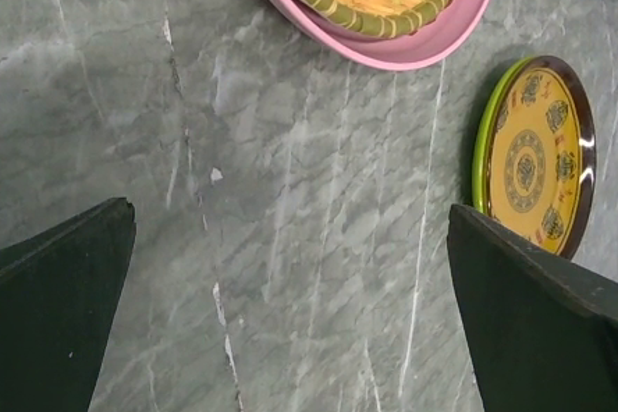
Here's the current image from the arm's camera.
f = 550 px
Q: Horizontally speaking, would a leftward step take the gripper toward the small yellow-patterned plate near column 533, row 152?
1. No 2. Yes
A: 1
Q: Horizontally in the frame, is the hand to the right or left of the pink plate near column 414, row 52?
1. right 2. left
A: 2
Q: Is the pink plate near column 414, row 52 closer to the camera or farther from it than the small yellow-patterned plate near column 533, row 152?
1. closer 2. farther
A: 1
